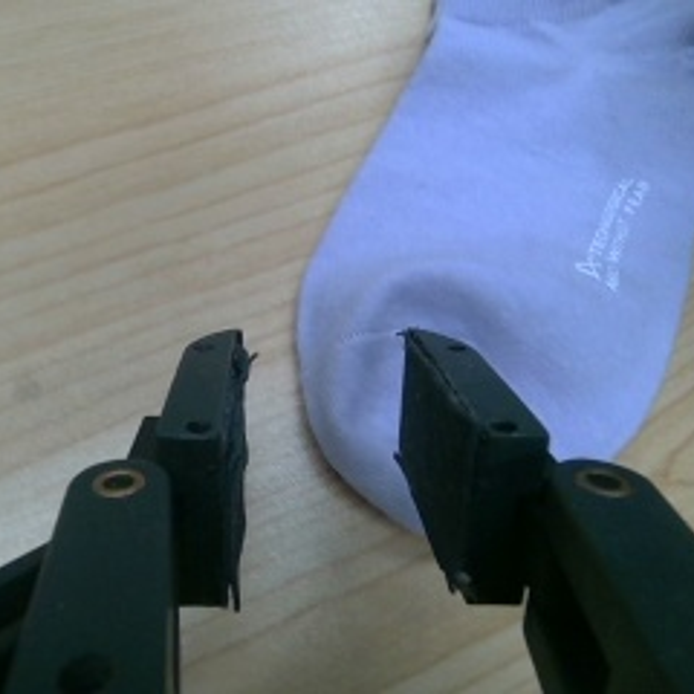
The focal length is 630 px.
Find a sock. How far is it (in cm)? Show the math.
Location: (510, 241)
Endpoints: (358, 181), (684, 298)
Size in the image = √((684 - 358)² + (298 - 181)²) = 346 px
Real size ≈ 8.1 cm
Depth = focal length × real size / size in the image = 630 × 8.1 / 346 = 14.7 cm
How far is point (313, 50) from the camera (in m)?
0.178
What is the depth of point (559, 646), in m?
0.066
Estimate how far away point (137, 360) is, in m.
0.135
